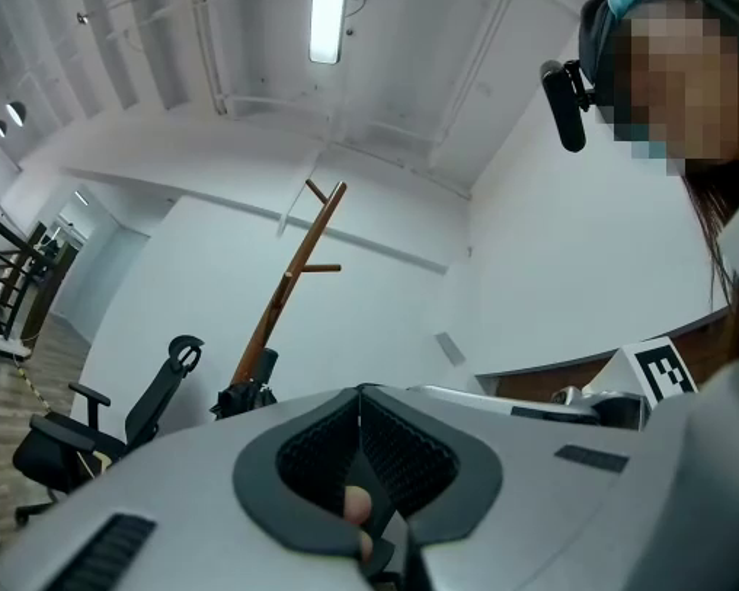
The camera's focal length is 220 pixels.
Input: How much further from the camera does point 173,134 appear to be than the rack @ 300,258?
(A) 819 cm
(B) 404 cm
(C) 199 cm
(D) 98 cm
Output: (D) 98 cm
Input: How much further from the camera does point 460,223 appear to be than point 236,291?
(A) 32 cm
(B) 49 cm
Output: (B) 49 cm
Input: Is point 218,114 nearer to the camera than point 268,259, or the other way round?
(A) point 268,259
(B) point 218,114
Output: (A) point 268,259
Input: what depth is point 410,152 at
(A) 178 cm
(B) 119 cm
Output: (A) 178 cm
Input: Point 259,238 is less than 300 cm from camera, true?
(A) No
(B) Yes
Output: (B) Yes
